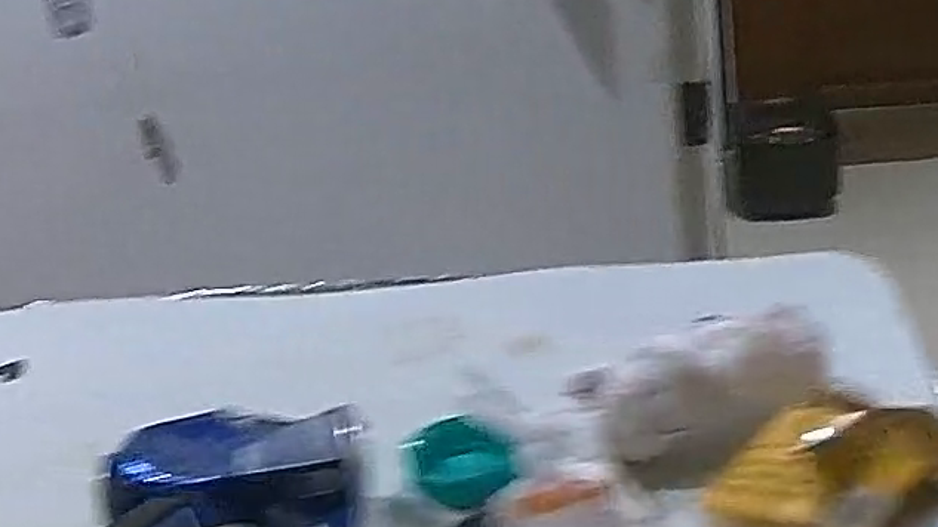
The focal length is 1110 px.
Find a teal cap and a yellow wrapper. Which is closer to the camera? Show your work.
Teal cap: at (458, 461), depth ~ 47.2 cm
Yellow wrapper: at (830, 477), depth ~ 39.9 cm
Comparison: 39.9 < 47.2
Closer: yellow wrapper
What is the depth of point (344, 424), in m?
0.421
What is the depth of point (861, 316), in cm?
56.8
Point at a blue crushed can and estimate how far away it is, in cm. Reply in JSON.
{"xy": [237, 470], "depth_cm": 39.7}
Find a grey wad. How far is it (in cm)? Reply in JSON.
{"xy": [703, 381], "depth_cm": 45.3}
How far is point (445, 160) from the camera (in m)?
1.194
